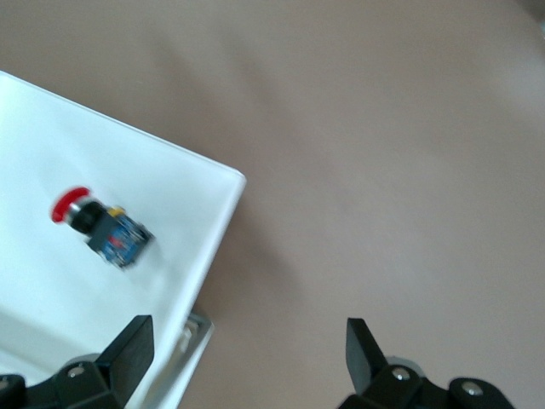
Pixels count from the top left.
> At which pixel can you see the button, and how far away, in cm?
<102, 228>, 27 centimeters
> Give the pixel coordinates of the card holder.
No card holder in this image
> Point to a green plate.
Not in frame
